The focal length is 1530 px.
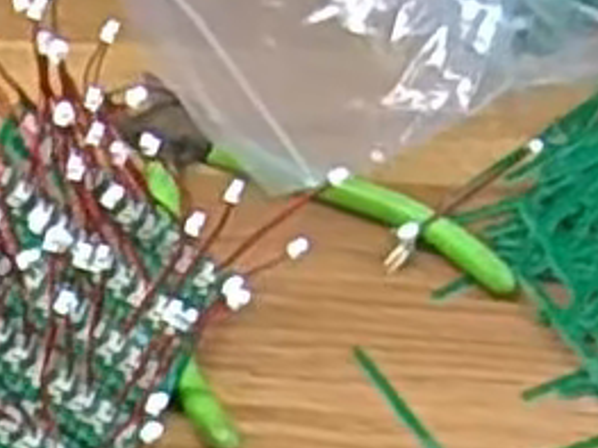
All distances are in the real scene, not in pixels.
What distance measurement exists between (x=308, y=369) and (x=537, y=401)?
0.217 ft

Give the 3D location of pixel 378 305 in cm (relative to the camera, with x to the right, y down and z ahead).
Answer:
(2.4, 2.5, 45.8)

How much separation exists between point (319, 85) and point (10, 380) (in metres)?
0.159

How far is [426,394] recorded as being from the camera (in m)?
0.437

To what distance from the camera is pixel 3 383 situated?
1.295ft

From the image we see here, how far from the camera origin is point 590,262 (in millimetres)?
460

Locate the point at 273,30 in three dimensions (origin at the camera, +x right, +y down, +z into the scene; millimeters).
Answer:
(-9, -66, 528)

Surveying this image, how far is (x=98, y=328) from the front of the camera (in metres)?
0.414

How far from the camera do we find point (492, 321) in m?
0.452

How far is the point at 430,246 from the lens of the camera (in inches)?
18.55

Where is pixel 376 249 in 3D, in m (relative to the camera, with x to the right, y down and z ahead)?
(0.024, 0.008, 0.470)

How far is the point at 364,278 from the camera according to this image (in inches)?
18.30

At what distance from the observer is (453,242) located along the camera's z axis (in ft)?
1.526

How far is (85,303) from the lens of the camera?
0.410 m

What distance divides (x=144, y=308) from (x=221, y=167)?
0.085 m

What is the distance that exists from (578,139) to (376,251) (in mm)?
78
